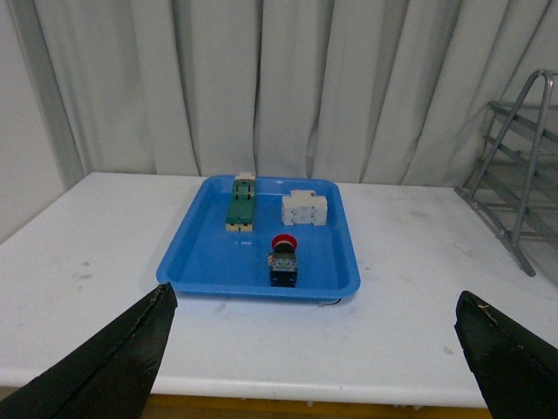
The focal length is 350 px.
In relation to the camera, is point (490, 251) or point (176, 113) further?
point (176, 113)

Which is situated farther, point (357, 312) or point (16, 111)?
point (16, 111)

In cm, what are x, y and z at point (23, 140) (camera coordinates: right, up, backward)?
(-42.8, 12.5, -58.0)

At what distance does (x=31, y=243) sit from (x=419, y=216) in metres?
0.656

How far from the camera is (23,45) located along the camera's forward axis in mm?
564

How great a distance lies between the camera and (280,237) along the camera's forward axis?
1.659 feet

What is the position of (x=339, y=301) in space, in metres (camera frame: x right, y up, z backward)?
(0.079, -0.113, -0.455)

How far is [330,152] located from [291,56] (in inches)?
7.73

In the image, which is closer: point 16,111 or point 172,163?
point 16,111

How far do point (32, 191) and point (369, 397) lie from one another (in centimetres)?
62.6

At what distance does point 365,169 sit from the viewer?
0.730m

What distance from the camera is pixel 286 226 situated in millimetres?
596

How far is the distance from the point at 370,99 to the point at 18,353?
24.91 inches

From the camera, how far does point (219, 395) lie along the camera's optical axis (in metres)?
0.350

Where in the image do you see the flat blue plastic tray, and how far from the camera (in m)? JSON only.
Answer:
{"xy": [218, 262], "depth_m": 0.509}

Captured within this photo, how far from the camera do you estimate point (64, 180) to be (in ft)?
2.238

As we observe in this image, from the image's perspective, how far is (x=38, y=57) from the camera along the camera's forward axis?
59.8cm

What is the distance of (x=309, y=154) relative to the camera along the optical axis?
2.351 ft
